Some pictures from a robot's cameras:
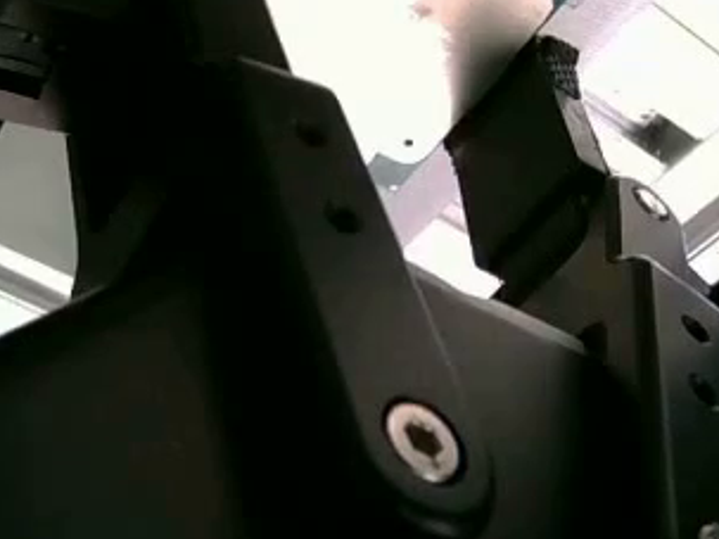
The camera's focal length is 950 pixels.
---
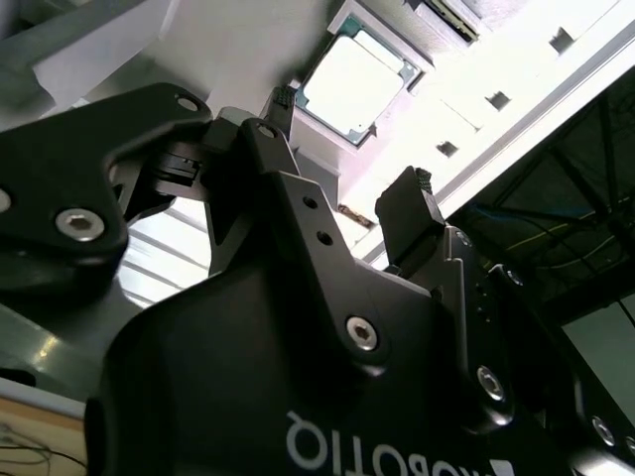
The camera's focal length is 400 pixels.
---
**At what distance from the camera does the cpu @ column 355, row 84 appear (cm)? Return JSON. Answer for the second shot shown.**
{"result_cm": 20.9}

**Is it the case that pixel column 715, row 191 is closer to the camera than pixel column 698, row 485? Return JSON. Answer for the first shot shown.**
{"result": false}

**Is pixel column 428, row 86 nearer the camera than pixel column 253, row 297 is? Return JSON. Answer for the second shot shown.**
{"result": false}

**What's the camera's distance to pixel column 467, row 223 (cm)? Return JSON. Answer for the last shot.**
{"result_cm": 132.6}

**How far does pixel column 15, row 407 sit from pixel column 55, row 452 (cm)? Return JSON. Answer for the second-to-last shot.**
{"result_cm": 0.4}

